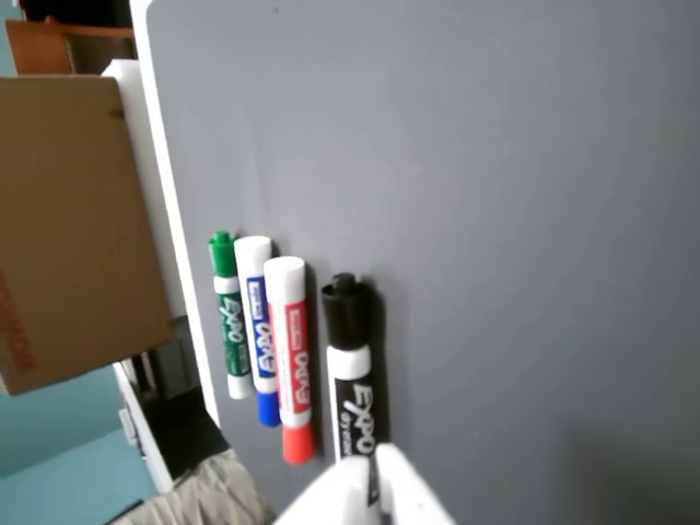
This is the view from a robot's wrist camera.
**In a selfie-style mirrored version of this photo, is the green marker at pixel (226,287) on the right side? Answer in JSON.**
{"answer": "yes"}

**Where, right or left, would the cardboard box at pixel (83,306) be in a left-right mirrored copy of the picture? Answer in JSON.**
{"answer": "right"}

